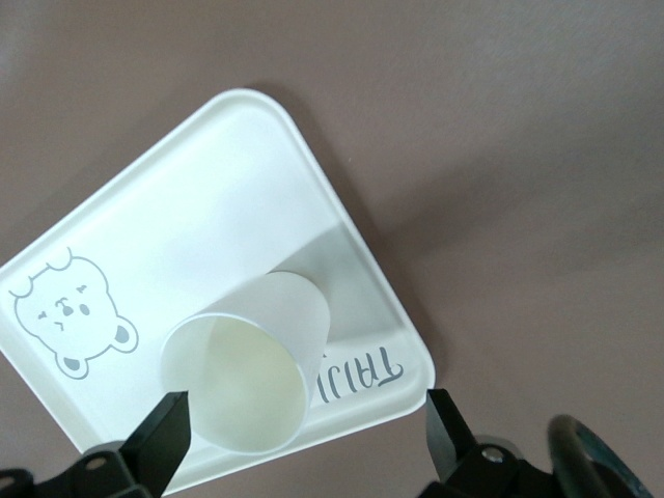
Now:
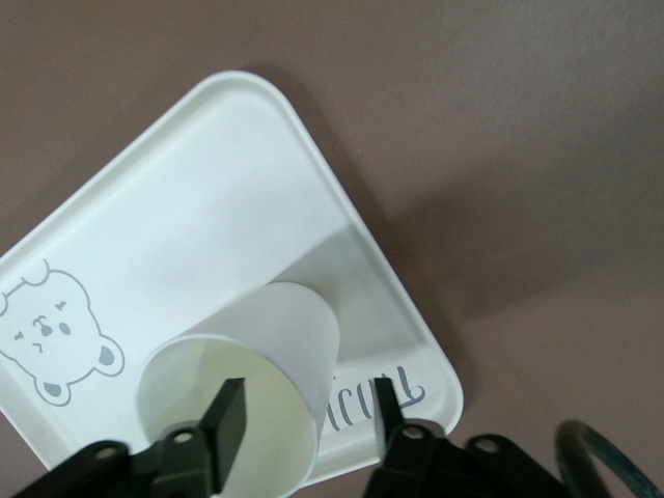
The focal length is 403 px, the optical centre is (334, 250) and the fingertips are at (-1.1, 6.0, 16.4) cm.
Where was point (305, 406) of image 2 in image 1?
[300, 380]
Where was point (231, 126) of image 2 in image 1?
[239, 135]
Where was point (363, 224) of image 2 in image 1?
[352, 223]
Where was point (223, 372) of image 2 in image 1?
[231, 347]
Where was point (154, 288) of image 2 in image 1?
[166, 275]
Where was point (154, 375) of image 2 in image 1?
[173, 347]
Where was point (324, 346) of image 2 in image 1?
[317, 328]
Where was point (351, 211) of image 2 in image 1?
[342, 212]
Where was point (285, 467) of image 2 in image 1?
[275, 429]
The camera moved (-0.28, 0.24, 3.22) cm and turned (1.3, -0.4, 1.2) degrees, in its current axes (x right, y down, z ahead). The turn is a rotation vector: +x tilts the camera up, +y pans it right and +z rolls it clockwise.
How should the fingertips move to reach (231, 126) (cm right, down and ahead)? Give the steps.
In image 1: (239, 135)
Lens distortion: small
Without the rotation = (239, 135) rotated by (-1.3, 0.4, -1.2) degrees = (240, 147)
Parallax in y = 147 − 126 = 21 px
Pixels from centre = 147 − 250 = -103 px
Depth = (focal length × move down − pixels from centre × move ahead) / parallax = (403 × 0.24 − (-103) × 3.22) / 21 = (96.72 − (-331.66)) / 21 = 428.38 / 21 = 20.4 cm
Right of the camera = (x − centre x) × depth / focal length = (231 − 334) × 20.4 / 403 = -5.2 cm
Down from the camera = (y − centre y) × depth / focal length = (126 − 250) × 20.4 / 403 = -6.3 cm
From the fingertips = (right, down, depth) − fingertips = (-5.2, -6.3, 20.4) − (-1.1, 6.0, 16.4) = (-4.1, -12.3, 4.0) cm
Between the fingers? no
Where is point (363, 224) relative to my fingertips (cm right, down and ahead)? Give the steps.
In image 1: (352, 223)
Lens distortion: small
Without the rotation = (352, 223) rotated by (-1.3, 0.4, -1.2) degrees = (354, 232)
Parallax in x = 354 − 363 = -9 px, too small to triangulate
Depth ≈ 19.8 cm
Right of the camera = (x − centre x) × depth / focal length = (363 − 334) × 19.8 / 403 = 1.4 cm
Down from the camera = (y − centre y) × depth / focal length = (224 − 250) × 19.8 / 403 = -1.3 cm
From the fingertips = (right, down, depth) − fingertips = (1.4, -1.3, 19.8) − (-1.1, 6.0, 16.4) = (2.5, -7.3, 3.4) cm
Between the fingers? no
